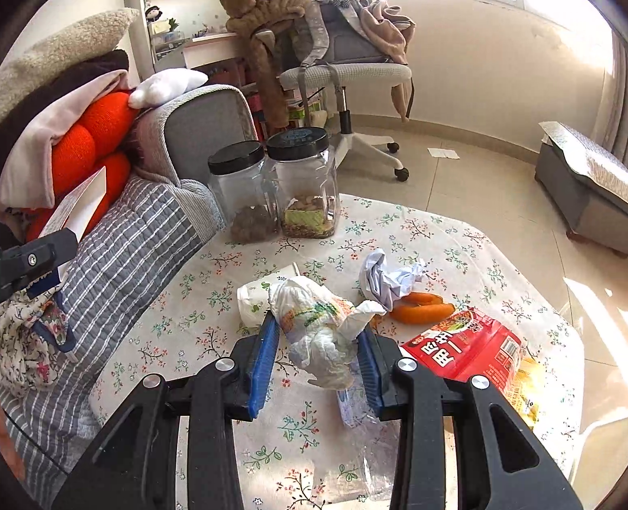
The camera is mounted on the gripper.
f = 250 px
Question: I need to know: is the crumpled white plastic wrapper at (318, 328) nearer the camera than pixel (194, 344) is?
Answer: Yes.

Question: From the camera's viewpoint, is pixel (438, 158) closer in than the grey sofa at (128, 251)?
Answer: No.

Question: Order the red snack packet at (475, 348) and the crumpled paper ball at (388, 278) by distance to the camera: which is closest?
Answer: The red snack packet.

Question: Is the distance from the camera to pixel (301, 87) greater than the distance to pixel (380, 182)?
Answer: No.

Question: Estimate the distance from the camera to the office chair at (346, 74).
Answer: 644 mm.

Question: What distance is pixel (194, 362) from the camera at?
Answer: 276 mm.

